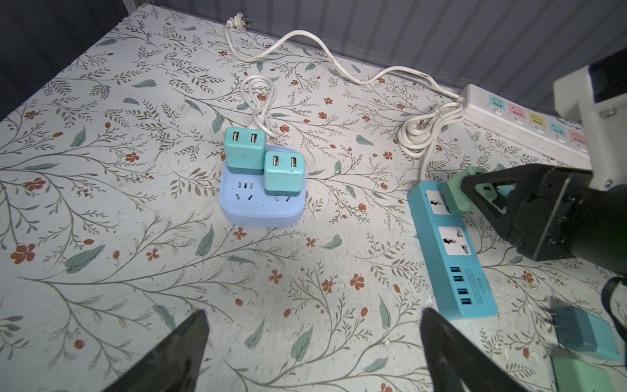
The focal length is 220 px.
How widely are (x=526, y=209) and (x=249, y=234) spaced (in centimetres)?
26.3

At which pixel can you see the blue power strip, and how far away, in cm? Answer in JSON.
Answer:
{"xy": [455, 251], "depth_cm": 26.2}

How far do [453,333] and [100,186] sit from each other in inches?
13.65

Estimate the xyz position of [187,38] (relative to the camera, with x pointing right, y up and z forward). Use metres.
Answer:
(-0.237, 0.275, 0.411)

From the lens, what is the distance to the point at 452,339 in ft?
0.242

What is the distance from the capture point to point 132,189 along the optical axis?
25.7 centimetres

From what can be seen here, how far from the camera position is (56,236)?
221 millimetres

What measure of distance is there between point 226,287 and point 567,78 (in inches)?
13.53

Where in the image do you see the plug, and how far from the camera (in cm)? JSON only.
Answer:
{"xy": [456, 193], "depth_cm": 26.8}

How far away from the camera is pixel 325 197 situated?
0.986ft

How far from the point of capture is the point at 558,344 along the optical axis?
0.261m

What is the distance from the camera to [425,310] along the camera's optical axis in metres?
0.092

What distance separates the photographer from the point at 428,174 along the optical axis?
14.08 inches

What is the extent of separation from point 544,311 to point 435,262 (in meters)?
0.161

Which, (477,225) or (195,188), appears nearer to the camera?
(195,188)

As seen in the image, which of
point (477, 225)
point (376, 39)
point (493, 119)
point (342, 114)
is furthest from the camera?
point (376, 39)

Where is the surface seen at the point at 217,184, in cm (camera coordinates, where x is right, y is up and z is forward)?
(-12.3, 1.4, 28.0)

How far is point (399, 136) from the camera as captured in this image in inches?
14.51

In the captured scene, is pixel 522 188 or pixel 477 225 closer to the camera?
pixel 522 188

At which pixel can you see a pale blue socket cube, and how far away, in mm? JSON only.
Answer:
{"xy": [261, 200], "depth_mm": 247}
